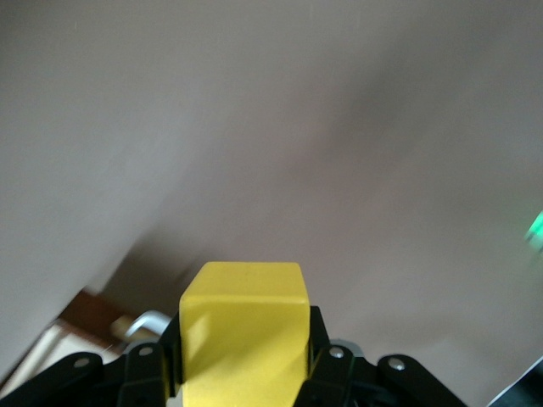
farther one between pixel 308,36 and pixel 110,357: pixel 308,36
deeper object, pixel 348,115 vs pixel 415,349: pixel 415,349
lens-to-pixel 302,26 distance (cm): 45.5
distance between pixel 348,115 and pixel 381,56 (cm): 9.5
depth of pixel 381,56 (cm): 47.4
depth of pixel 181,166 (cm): 50.0
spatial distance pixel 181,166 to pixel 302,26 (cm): 26.6
